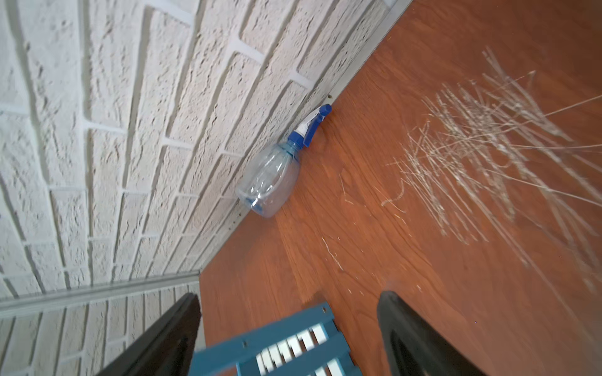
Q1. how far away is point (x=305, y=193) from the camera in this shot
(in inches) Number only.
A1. 16

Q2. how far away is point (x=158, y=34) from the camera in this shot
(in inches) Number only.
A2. 9

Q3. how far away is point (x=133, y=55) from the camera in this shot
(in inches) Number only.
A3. 10

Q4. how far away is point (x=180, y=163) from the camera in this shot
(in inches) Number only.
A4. 15

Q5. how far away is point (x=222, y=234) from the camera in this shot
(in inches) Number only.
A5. 25

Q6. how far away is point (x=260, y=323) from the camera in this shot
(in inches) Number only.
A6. 18

